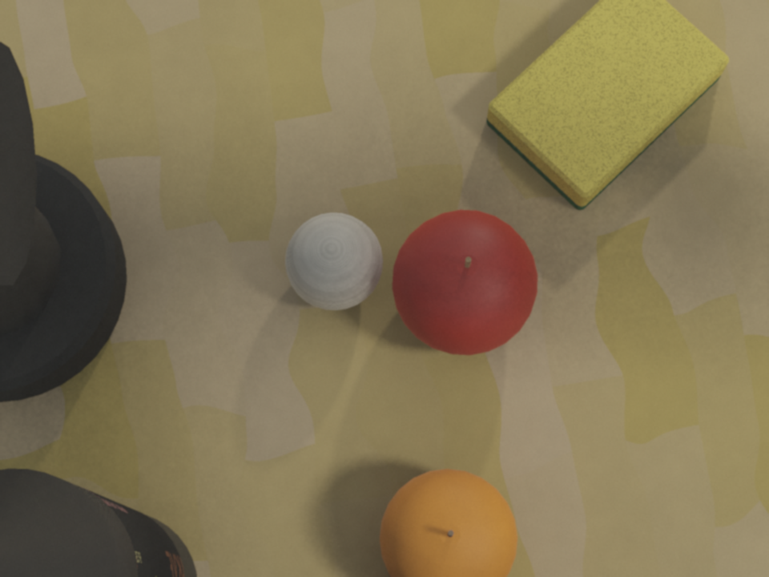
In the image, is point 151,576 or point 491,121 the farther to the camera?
point 491,121

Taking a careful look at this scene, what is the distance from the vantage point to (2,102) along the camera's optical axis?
51.2 centimetres

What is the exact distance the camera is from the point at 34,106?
712mm

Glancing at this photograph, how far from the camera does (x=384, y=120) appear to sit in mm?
707

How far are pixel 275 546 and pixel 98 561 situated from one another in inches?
7.90

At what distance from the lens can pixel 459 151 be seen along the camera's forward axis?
0.70 m

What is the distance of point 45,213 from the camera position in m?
0.66

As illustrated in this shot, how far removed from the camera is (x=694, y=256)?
0.69 m

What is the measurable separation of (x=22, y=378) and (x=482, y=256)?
0.738ft

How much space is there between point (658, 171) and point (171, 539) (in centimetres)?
30.6

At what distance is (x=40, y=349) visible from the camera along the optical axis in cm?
64.5

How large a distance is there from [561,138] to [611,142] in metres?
0.03

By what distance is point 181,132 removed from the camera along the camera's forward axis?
0.71 metres

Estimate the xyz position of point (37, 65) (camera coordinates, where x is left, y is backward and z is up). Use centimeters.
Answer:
(18.4, -71.8, 11.8)

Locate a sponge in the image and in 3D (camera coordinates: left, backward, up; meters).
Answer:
(605,94), at (-0.111, -0.682, 0.098)

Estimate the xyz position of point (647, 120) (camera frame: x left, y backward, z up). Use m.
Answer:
(-0.132, -0.679, 0.084)

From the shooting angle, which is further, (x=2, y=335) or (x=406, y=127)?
(x=406, y=127)

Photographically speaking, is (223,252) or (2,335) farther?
(223,252)
